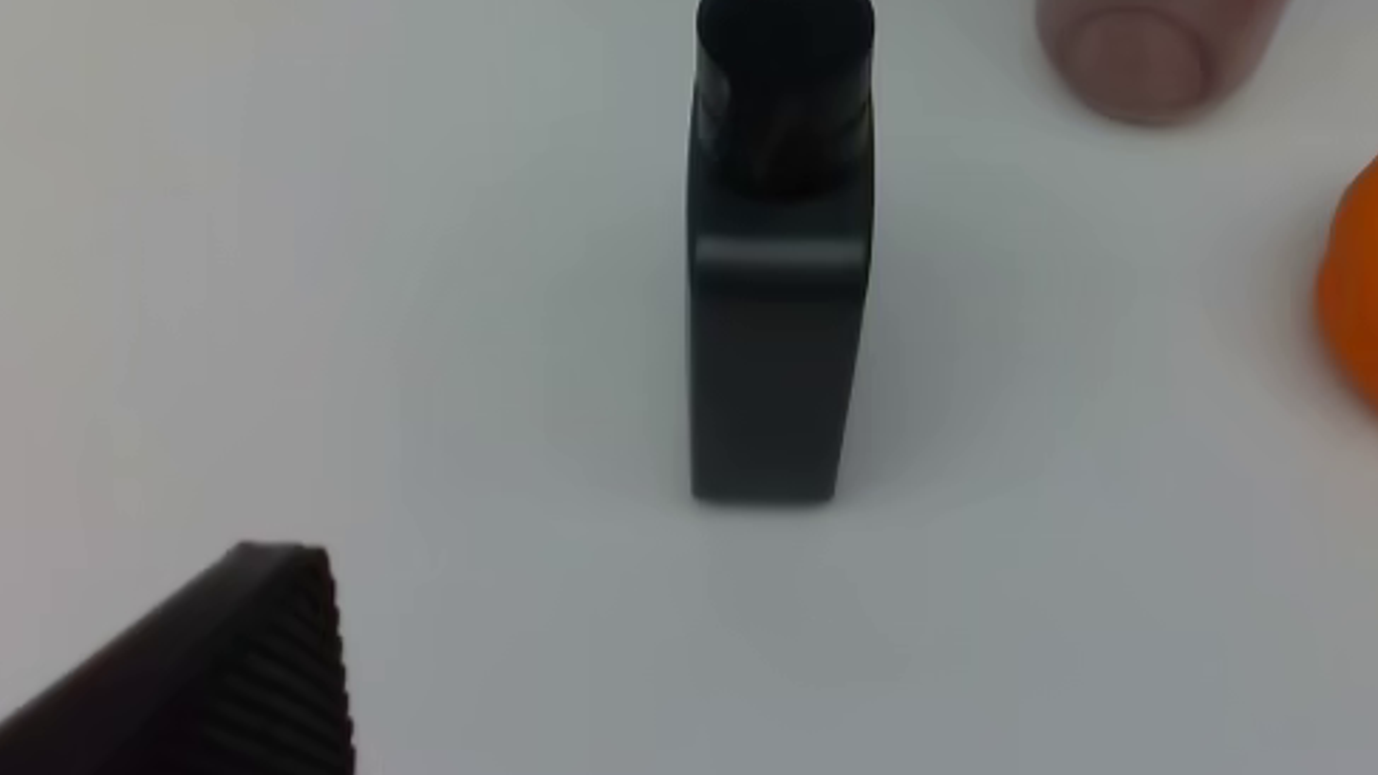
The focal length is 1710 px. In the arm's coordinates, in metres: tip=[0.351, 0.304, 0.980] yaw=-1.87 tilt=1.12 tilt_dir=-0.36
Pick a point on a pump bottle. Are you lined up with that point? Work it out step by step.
Pump bottle: at (782, 247)
Going straight down, the gripper lands: below the image
Offset right in the image ≈ -0.001 m
Offset up in the image ≈ 0.125 m
Image right, in the arm's axes = (cos(yaw), sin(yaw)) = (cos(-1.87), sin(-1.87)) = (-0.295, -0.956)
Image up, in the arm's axes = (-sin(yaw), cos(yaw)) = (0.956, -0.295)
Move = offset right × image right + offset up × image up = -0.001 × (-0.295, -0.956) + 0.125 × (0.956, -0.295) = (0.120, -0.036) m
Goal = tip + move = (0.351, 0.304) + (0.120, -0.036) = (0.471, 0.268) m
Length of the move = √(0.120² + (-0.036)²) = 0.125 m
Lined up (within 0.02 m)? 0.125 ≥ 0.02, so no
